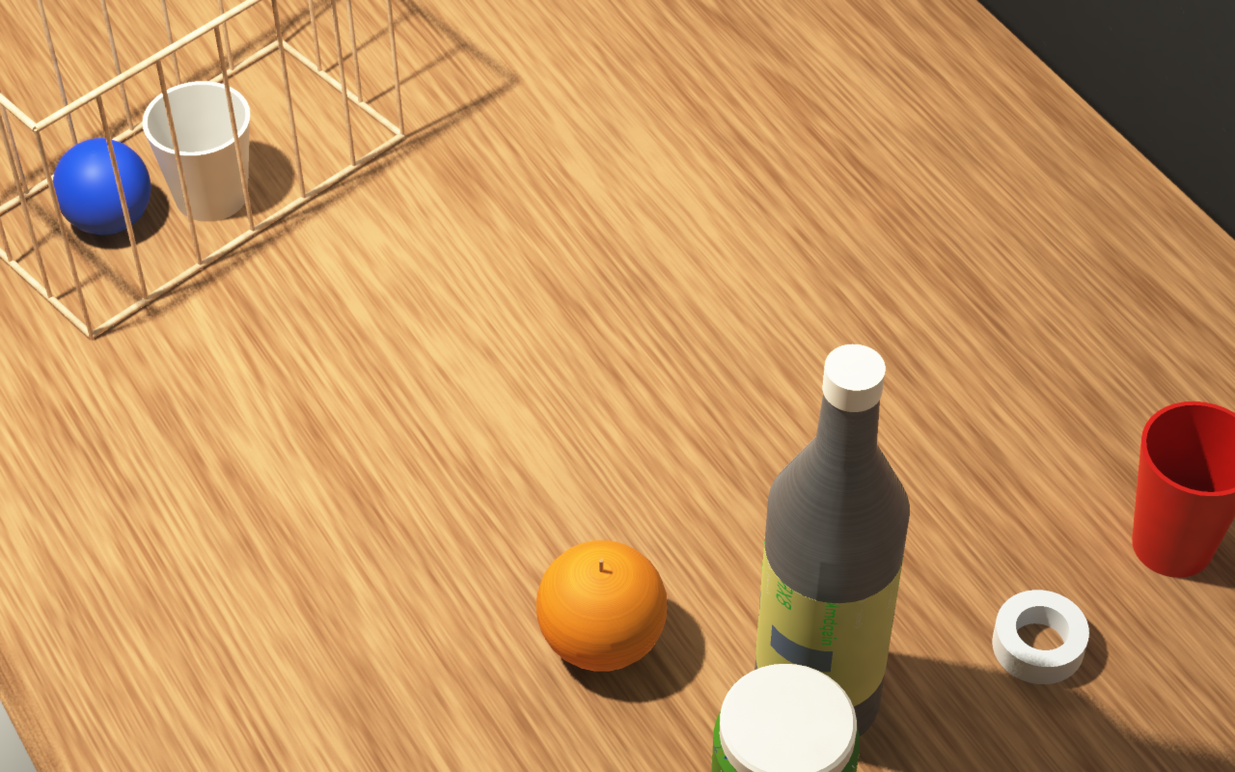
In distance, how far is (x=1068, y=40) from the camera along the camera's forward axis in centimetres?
201.2

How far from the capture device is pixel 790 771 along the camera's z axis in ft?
3.898

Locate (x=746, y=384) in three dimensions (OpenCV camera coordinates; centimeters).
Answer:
(8.5, -0.1, 153.9)

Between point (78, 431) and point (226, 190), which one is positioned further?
point (226, 190)

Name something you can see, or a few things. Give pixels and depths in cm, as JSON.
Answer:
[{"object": "ball", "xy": [97, 188], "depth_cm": 157.8}]

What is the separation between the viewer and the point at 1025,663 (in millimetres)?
1377

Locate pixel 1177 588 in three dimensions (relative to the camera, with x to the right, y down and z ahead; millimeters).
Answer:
(345, 125, 1433)

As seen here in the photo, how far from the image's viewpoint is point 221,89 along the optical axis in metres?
1.614

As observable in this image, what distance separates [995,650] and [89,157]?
691 millimetres

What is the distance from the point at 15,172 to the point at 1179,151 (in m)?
0.966

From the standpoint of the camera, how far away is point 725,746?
47.41 inches

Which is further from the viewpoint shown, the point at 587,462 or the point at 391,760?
the point at 587,462

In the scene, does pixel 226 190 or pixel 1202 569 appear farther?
pixel 226 190

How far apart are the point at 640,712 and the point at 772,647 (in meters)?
0.111

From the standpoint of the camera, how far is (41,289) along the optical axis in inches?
62.48

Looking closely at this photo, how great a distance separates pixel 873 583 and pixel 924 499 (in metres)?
0.247

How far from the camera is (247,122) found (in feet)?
5.219

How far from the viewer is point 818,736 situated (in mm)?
1201
